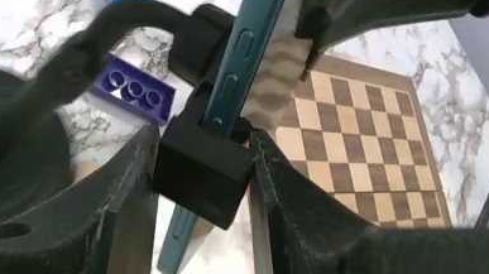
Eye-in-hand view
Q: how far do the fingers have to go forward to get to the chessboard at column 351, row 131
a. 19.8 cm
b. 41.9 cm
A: a
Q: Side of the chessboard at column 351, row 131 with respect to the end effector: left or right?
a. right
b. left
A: a
